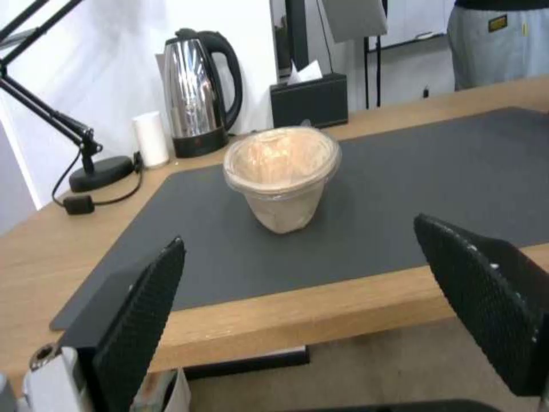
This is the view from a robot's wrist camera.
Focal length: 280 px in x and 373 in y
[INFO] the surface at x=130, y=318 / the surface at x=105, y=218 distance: 49 centimetres
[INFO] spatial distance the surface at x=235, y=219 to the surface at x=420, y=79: 287 centimetres
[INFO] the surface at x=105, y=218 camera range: 49 centimetres
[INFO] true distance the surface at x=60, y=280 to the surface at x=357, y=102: 274 centimetres
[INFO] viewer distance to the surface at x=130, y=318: 8 centimetres
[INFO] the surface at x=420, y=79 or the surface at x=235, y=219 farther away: The surface at x=420, y=79
